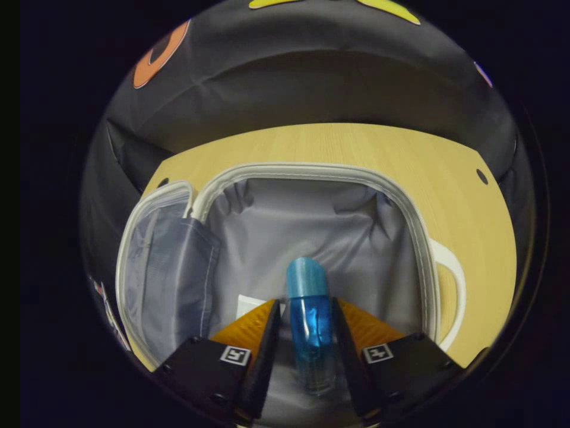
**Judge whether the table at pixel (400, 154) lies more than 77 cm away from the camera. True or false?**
false

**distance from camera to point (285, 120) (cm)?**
46.3 cm

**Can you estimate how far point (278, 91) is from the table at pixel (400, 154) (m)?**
0.329 m

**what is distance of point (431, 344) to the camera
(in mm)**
48 mm

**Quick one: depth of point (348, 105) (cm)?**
40.8 cm

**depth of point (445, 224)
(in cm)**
23.0 cm

